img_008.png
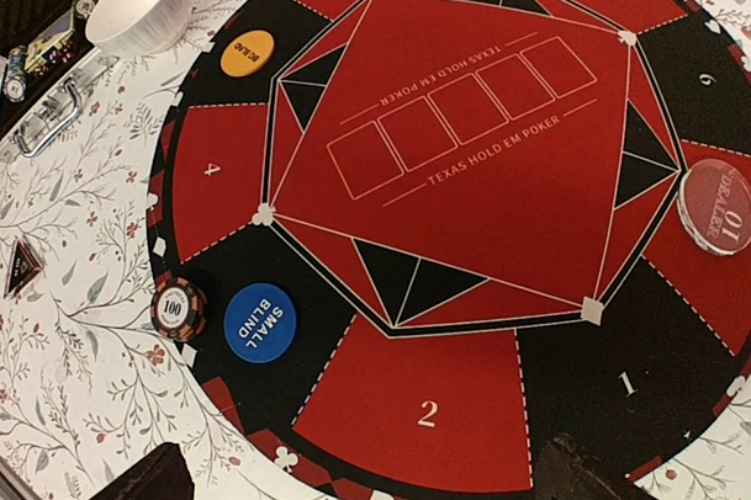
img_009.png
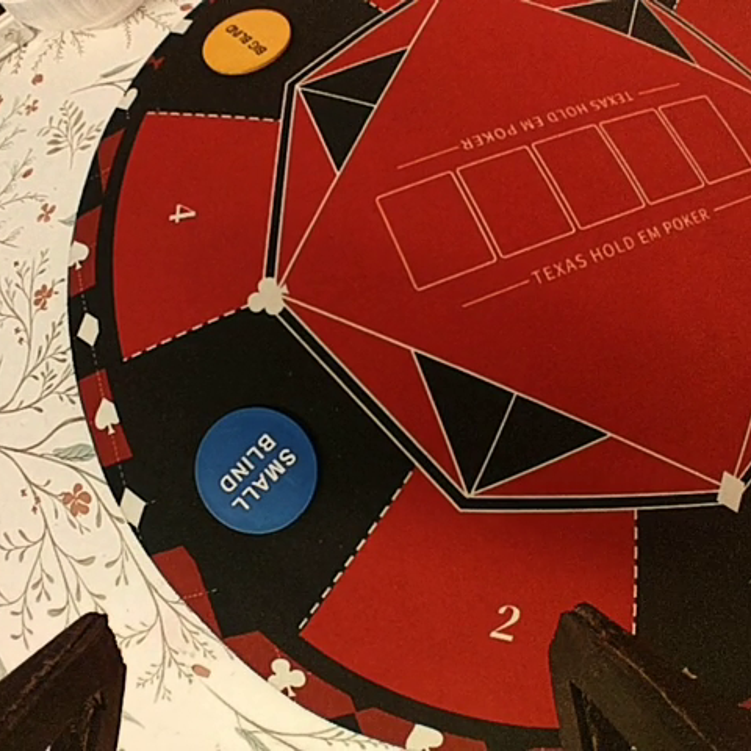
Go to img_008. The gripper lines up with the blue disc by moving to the left.
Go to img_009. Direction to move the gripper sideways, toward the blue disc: left.
